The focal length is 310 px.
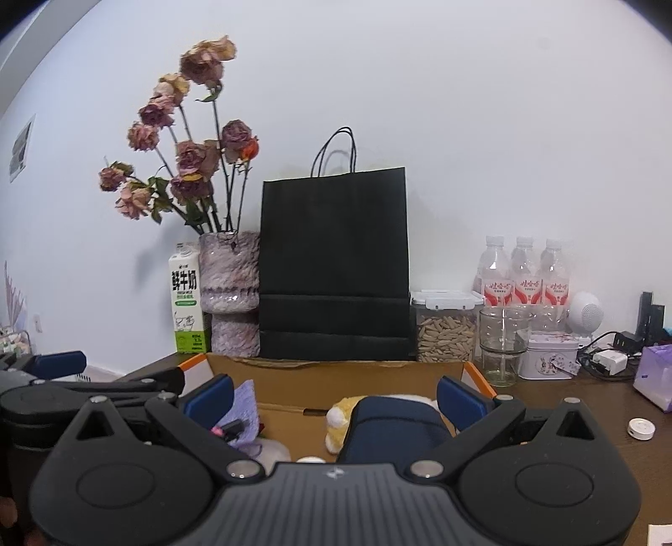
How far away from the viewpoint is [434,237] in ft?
1.841

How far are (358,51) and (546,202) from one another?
51.0 cm

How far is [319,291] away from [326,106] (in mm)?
396

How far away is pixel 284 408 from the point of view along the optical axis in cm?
37.7

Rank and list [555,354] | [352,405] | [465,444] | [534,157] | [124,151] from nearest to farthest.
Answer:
[465,444]
[352,405]
[555,354]
[534,157]
[124,151]

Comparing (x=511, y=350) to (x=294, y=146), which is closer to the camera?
(x=511, y=350)

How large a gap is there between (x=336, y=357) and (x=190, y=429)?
17.73 inches

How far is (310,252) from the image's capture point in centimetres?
50.9

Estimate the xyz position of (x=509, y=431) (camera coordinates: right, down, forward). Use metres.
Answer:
(0.048, 0.035, 0.072)

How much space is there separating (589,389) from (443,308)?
11.11 inches

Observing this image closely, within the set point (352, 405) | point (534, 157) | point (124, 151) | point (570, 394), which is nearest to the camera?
point (352, 405)

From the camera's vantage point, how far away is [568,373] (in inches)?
15.77

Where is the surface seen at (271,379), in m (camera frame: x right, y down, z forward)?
(-0.081, 0.095, 0.376)

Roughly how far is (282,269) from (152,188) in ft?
1.013

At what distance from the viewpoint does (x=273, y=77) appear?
1.888 ft

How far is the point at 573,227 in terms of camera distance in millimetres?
483

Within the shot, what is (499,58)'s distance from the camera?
17.72 inches

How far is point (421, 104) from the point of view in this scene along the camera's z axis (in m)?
0.518

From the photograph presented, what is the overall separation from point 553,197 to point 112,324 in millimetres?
1232

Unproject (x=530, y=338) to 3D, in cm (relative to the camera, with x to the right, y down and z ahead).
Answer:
(31.5, 5.7, 43.7)

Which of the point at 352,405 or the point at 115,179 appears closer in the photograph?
the point at 352,405

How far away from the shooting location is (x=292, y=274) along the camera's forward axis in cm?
52.0

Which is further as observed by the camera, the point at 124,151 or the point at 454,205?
the point at 124,151
